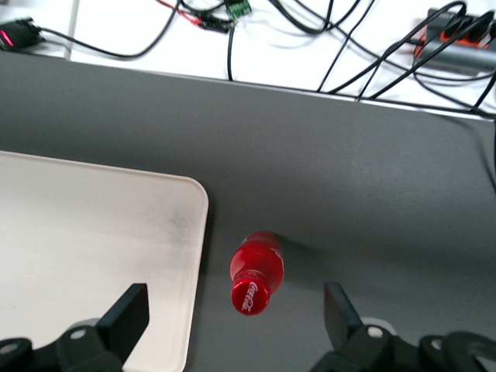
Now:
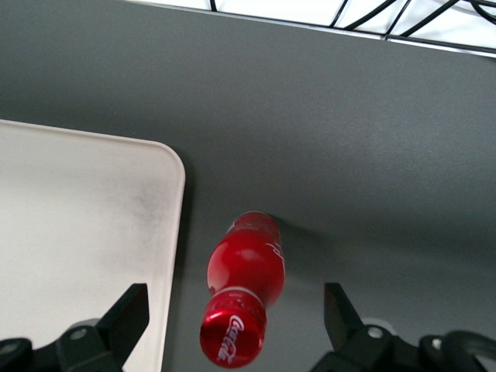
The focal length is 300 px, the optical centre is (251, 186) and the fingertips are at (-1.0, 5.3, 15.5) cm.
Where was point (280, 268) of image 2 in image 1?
[280, 265]
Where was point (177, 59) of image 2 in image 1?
[203, 115]
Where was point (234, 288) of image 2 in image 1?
[250, 270]
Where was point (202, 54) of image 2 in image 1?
[221, 112]
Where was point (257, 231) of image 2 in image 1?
[264, 241]
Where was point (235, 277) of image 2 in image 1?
[250, 267]
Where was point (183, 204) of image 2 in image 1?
[206, 224]
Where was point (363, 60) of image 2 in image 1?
[342, 116]
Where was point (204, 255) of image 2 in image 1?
[222, 265]
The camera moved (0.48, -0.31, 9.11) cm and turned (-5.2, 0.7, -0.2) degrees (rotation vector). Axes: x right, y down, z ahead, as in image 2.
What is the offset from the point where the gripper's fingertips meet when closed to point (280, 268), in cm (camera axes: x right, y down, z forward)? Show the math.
Match in image 1: (280, 265)
Lens distortion: small
Corrected for the turn = (280, 265) rotated by (5.2, -0.7, 0.2) degrees = (276, 237)
Shift in y = 237 - 268 = -31 px
Pixels from centre = 237 - 186 = 51 px
Depth = (focal length * move down - pixels from centre * move ahead) / shift = (300 * (-0.31) - 51 * 9.11) / (-31) = (-93 - 464.61) / (-31) = -557.61 / (-31) = 18.0 cm
Right of the camera = (x - centre x) * depth / focal length = (280 - 251) * 18.0 / 300 = 1.7 cm
Down from the camera = (y - centre y) * depth / focal length = (268 - 186) * 18.0 / 300 = 4.9 cm
Offset = (right, down, depth) - fingertips = (1.7, 4.9, 18.0) - (-1.0, 5.3, 15.5) = (2.7, -0.4, 2.5) cm
Is that point where the fingertips would close? no
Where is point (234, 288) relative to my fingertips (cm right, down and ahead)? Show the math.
Match in image 1: (250, 270)
Lens distortion: small
Corrected for the turn = (250, 270) rotated by (5.2, -0.7, 0.2) degrees = (246, 241)
Shift in y = 241 - 288 = -47 px
Pixels from centre = 241 - 186 = 55 px
Depth = (focal length * move down - pixels from centre * move ahead) / shift = (300 * (-0.31) - 55 * 9.11) / (-47) = (-93 - 501.05) / (-47) = -594.05 / (-47) = 12.6 cm
Right of the camera = (x - centre x) * depth / focal length = (234 - 251) * 12.6 / 300 = -0.7 cm
Down from the camera = (y - centre y) * depth / focal length = (288 - 186) * 12.6 / 300 = 4.3 cm
Offset = (right, down, depth) - fingertips = (-0.7, 4.3, 12.6) - (-1.0, 5.3, 15.5) = (0.3, -1.0, -2.9) cm
Is that point where the fingertips would close? maybe
